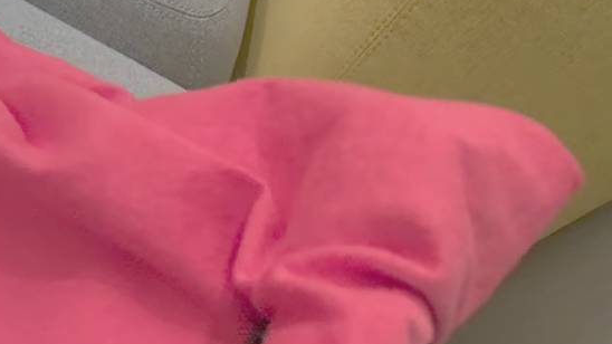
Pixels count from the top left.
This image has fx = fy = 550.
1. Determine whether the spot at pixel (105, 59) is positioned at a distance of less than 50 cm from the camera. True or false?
true
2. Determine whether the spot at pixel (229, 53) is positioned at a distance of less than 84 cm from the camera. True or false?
true
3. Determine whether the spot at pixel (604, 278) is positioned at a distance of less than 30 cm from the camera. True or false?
false
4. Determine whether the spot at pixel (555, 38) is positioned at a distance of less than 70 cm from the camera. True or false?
true
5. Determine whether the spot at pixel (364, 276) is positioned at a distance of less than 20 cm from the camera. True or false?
true
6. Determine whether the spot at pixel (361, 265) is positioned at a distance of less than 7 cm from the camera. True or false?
false
